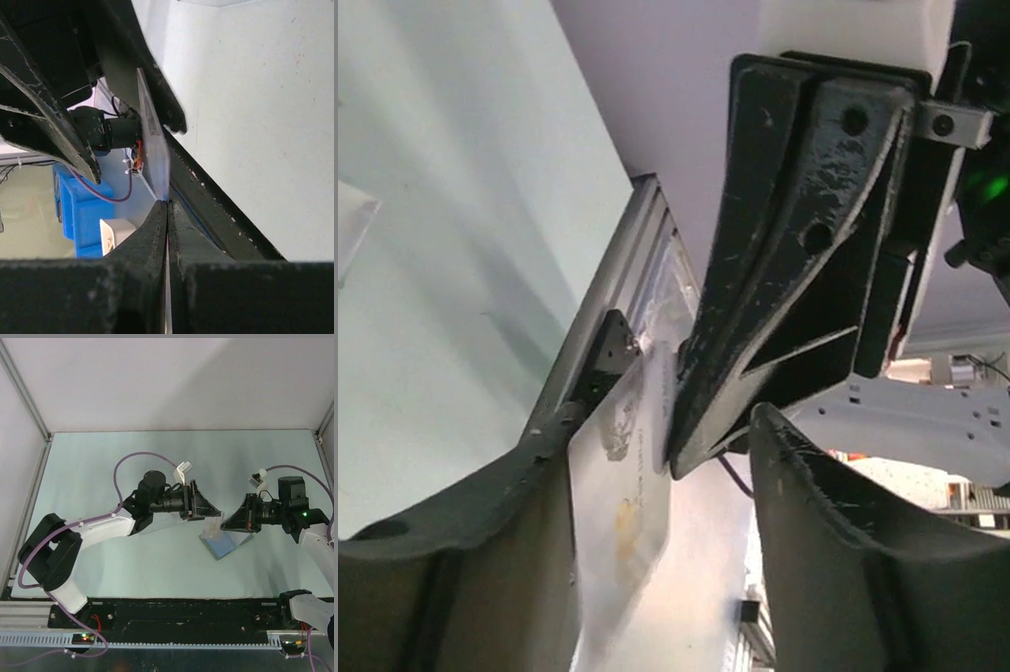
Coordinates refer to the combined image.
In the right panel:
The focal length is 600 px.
lateral move to align with the aluminium rail at (615, 287):
left: 0.053 meters
measured fingertip distance to the credit card at (622, 492):
0.024 meters
gripper advance to level with the aluminium rail at (615, 287):
0.321 meters
